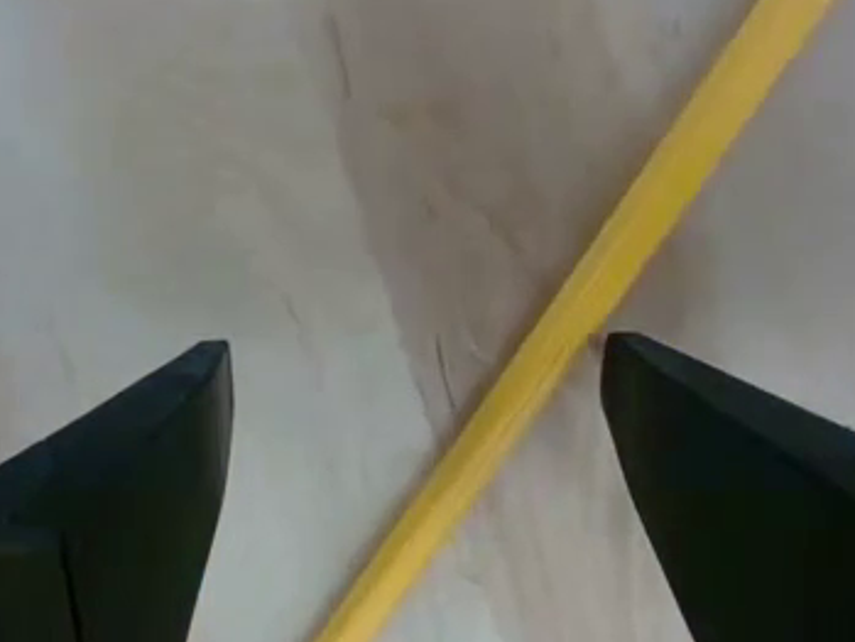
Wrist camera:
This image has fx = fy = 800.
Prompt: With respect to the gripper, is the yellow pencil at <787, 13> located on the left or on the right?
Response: Right.

